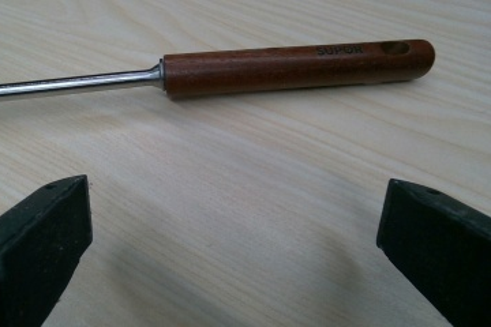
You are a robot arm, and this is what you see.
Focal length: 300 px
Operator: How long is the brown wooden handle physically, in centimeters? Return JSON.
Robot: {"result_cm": 12.0}
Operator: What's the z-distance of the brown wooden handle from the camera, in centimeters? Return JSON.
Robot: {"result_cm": 12.7}
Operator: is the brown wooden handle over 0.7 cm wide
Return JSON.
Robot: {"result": true}
